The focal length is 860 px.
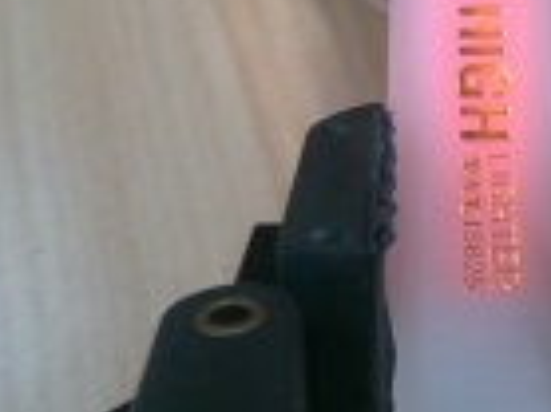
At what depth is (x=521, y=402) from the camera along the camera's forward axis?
3.16 inches

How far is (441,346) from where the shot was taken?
0.269 ft

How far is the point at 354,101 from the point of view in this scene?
0.509 ft

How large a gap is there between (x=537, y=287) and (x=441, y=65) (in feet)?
0.090

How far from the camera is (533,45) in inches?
3.63

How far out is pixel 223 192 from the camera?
0.153 metres

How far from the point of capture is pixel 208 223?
15.2cm

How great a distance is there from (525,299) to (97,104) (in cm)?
10.1

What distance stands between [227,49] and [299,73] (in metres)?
0.014

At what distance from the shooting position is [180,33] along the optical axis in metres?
0.164

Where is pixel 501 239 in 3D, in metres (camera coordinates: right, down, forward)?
(0.023, 0.003, 0.084)

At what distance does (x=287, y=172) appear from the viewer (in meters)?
0.153

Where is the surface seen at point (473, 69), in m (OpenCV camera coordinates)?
(0.022, -0.015, 0.093)

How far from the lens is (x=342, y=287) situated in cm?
6.8

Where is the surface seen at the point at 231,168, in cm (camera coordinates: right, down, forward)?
(-0.7, -0.7, 15.4)

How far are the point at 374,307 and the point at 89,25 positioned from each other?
0.115 m

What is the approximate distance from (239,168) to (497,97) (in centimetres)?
7.0

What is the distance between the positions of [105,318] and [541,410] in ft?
0.286
